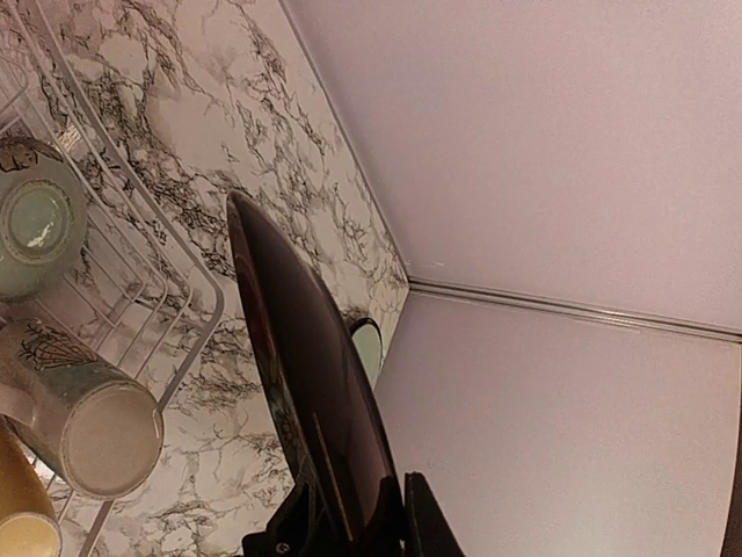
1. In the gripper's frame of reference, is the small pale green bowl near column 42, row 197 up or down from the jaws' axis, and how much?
up by 6.4 cm
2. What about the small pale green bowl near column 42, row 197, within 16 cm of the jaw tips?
no
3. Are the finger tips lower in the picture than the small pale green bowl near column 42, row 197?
yes
